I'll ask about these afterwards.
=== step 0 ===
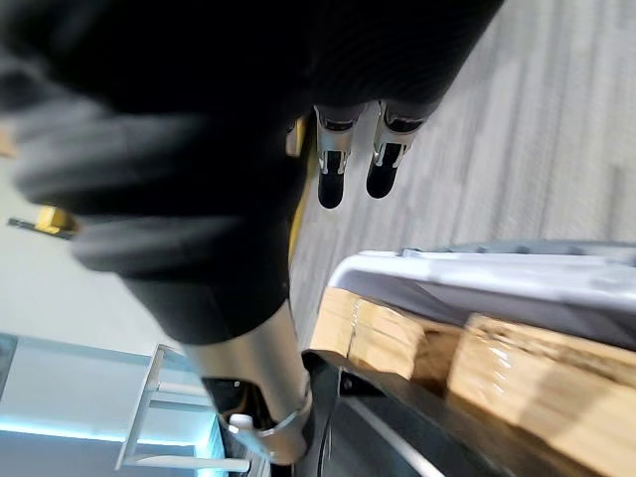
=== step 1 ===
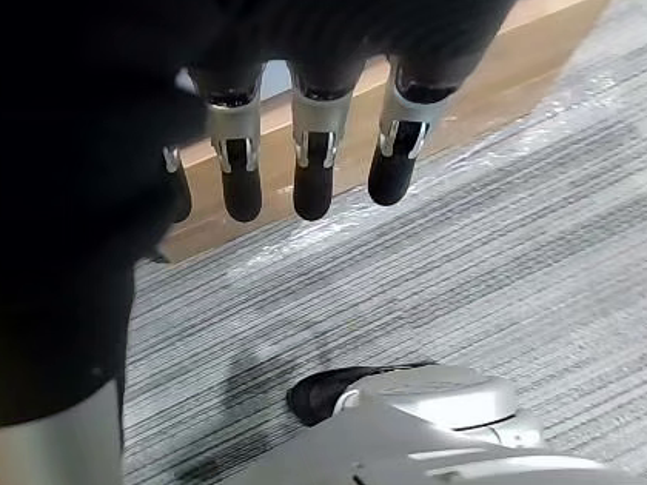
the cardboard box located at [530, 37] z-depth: 507 mm
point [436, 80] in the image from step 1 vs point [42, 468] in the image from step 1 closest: point [42, 468] in the image from step 1
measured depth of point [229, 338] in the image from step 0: 68 mm
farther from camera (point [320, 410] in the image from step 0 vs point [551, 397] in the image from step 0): point [320, 410] in the image from step 0
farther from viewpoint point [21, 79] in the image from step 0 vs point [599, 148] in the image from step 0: point [599, 148] in the image from step 0
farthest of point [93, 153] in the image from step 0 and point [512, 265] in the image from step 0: point [512, 265] in the image from step 0
